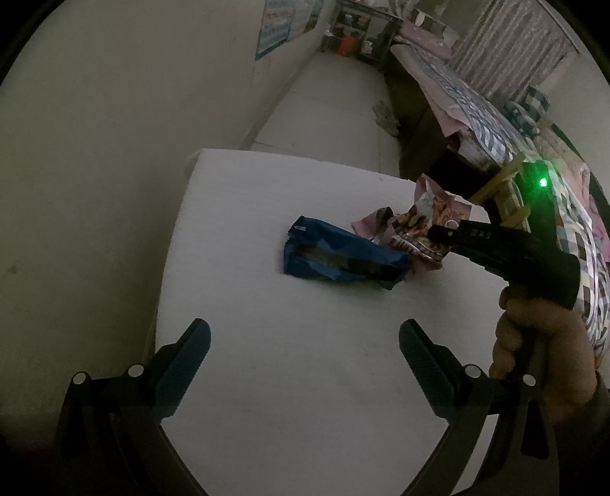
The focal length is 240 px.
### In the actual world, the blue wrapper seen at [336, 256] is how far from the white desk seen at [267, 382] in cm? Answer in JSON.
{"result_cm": 13.6}

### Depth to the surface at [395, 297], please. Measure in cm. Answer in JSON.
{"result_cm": 25.2}

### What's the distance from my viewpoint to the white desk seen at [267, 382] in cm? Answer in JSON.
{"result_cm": 18.8}

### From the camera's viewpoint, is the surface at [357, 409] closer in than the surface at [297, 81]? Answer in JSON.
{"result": true}

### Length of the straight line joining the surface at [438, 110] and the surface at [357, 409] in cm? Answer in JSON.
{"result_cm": 106.0}

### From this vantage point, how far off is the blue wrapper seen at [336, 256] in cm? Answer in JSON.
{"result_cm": 22.7}

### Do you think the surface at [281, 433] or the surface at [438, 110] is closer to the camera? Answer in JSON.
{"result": "surface at [281, 433]"}

